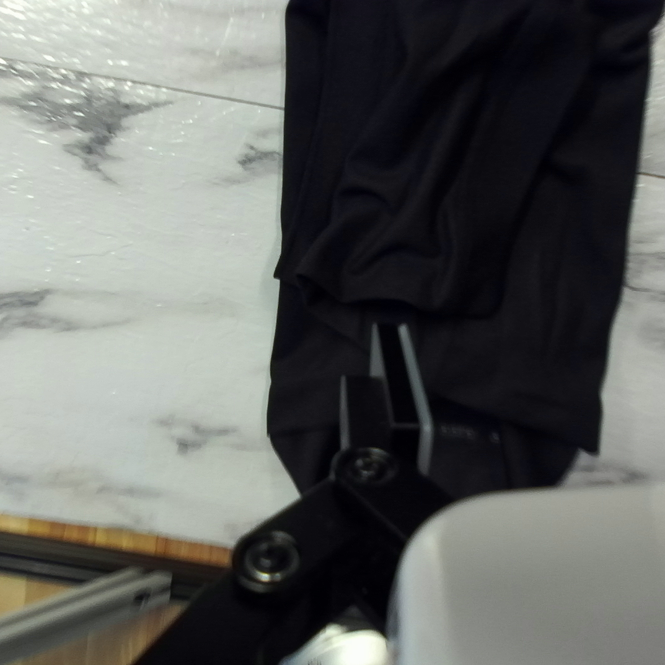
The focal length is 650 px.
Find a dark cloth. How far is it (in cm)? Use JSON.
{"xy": [464, 101], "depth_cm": 30.6}
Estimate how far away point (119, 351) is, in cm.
38.7
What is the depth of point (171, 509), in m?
0.42
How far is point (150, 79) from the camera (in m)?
0.34
